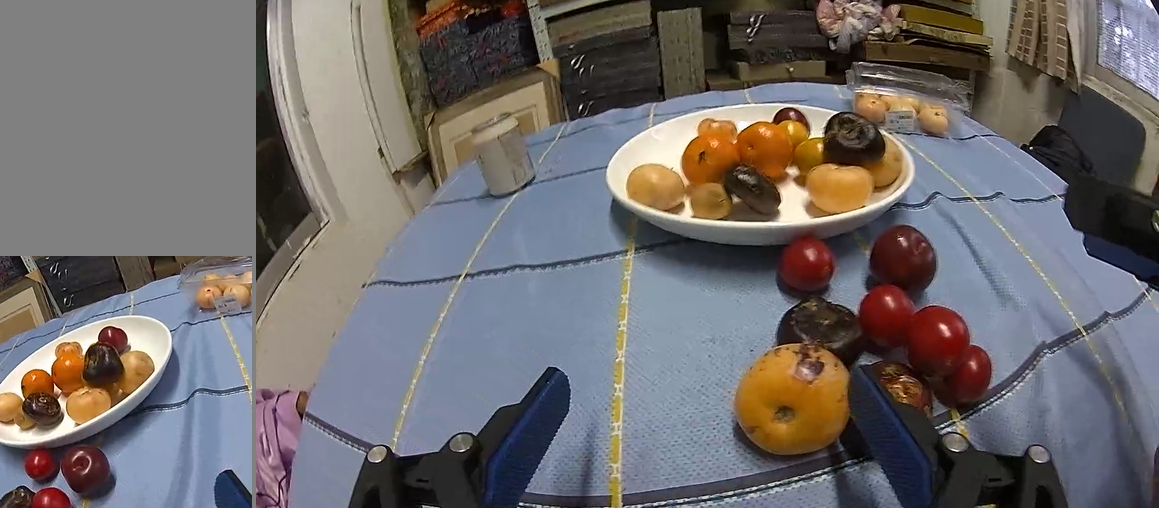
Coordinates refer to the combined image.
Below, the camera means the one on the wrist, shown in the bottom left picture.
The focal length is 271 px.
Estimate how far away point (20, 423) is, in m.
0.310
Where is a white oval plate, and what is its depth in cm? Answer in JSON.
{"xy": [162, 328], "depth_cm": 32.4}
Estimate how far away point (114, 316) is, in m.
0.532
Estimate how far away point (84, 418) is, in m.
0.259
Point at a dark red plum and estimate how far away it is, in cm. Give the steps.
Pixel: (86, 467)
Opposite edges: (75, 446), (96, 488)
Span in the image = √((96 - 75)² + (488 - 446)²) = 47 px
Actual span ≈ 3.8 cm
Depth = focal length · actual span / span in the image = 271 · 3.8 / 47 = 21.9 cm
